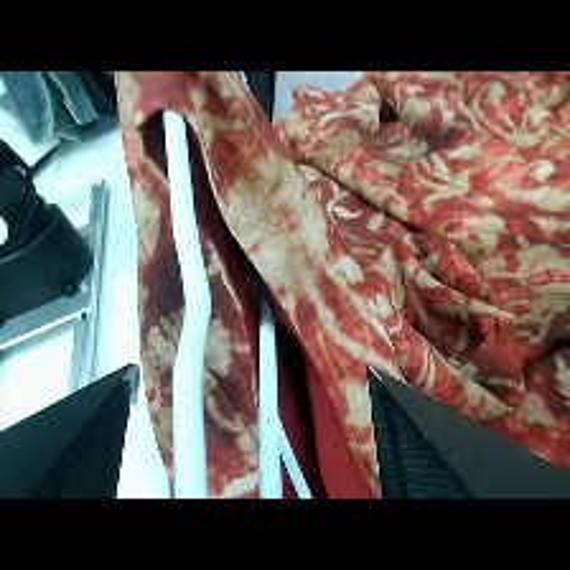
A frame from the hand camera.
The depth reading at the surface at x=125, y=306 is 0.677 m.
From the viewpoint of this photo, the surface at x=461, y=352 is 0.376 m away.
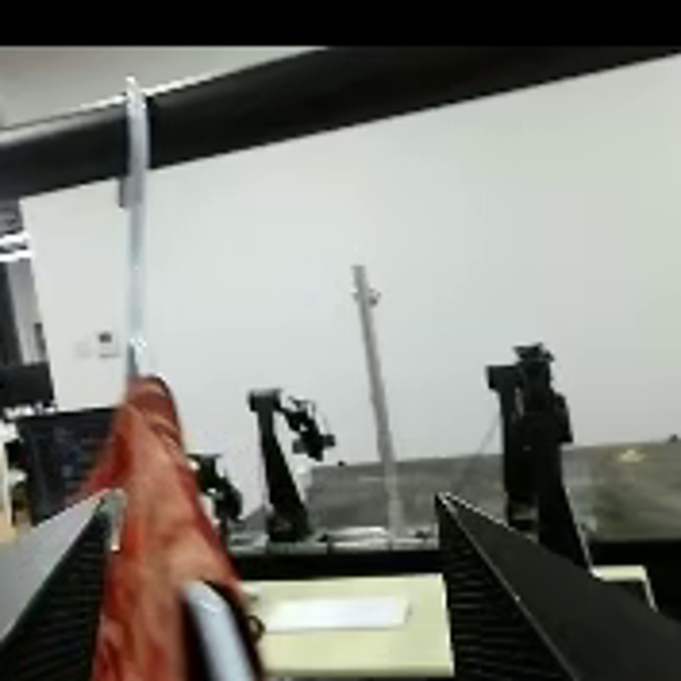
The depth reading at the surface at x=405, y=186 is 2.582 m.
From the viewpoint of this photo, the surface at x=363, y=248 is 2.598 m away.
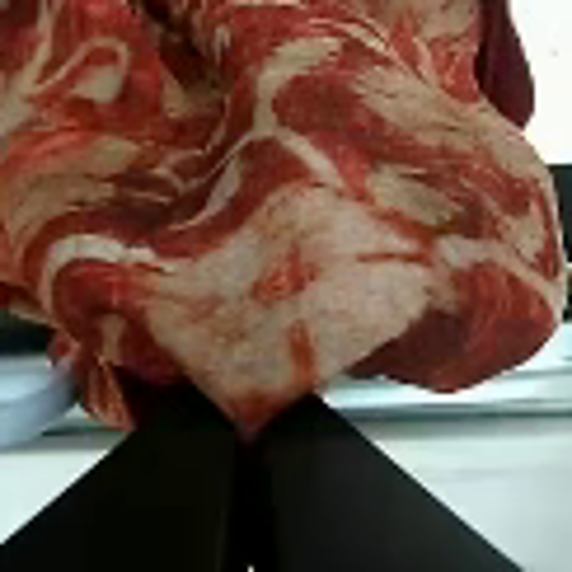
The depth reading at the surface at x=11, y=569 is 0.146 m.
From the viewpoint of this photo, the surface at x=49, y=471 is 0.486 m away.
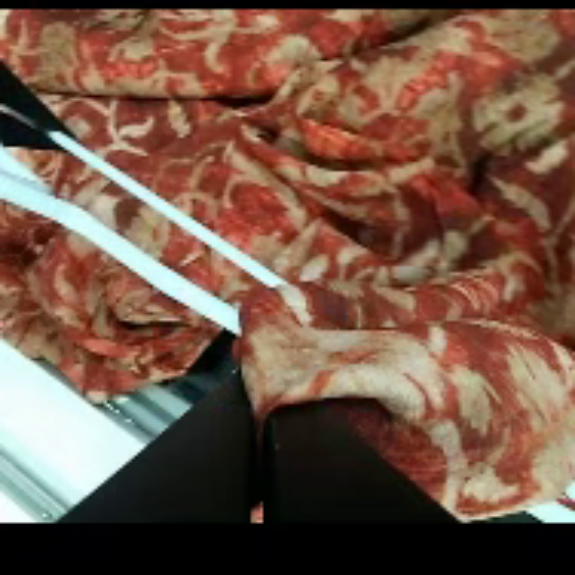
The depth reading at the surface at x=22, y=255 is 0.615 m.
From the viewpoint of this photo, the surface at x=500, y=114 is 0.410 m away.
